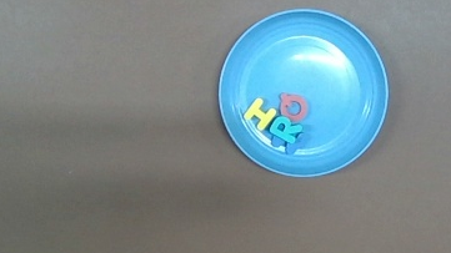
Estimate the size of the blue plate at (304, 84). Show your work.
Real size ≈ 19.7 cm
Opposite edges: (219, 93), (387, 93)
Size in the image = 387 − 219 = 168 px
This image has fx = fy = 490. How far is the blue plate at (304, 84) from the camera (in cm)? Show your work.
Distance from the camera = focal length × real size ÷ size in the image = 490 × 19.7 ÷ 168 = 57.5 cm
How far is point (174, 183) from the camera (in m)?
0.609
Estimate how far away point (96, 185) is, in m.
0.614
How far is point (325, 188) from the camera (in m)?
0.602
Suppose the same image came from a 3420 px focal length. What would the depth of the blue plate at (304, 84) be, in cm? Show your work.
Distance from the camera = focal length × real size ÷ size in the image = 3420 × 19.7 ÷ 168 = 401.0 cm
